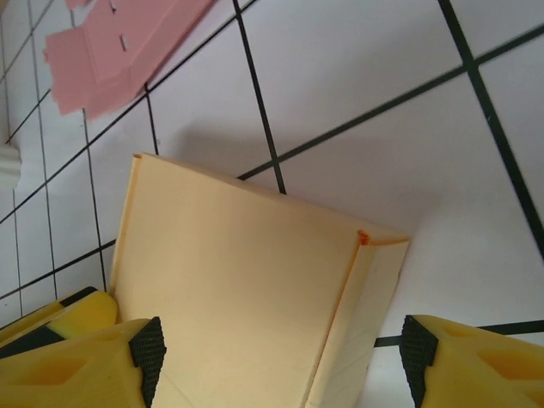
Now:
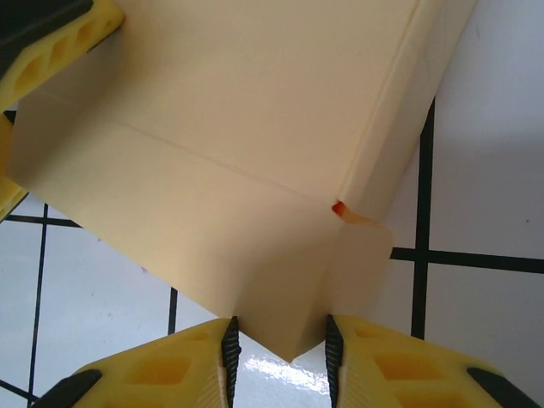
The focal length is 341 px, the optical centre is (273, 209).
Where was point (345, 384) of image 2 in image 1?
on the gripper
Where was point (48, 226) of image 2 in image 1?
hidden
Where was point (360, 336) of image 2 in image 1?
on the gripper
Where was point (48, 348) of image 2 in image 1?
out of view
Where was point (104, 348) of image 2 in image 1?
out of view
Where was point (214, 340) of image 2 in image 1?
on the gripper
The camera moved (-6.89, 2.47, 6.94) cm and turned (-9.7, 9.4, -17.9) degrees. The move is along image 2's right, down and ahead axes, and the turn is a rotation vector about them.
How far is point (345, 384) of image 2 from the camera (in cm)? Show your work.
Match in image 1: it moves with the camera, so can't triangulate
Depth by eye ≈ 7.3 cm
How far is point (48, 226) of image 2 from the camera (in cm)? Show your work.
Match in image 1: hidden, so can't triangulate
Depth by eye ≈ 19.2 cm
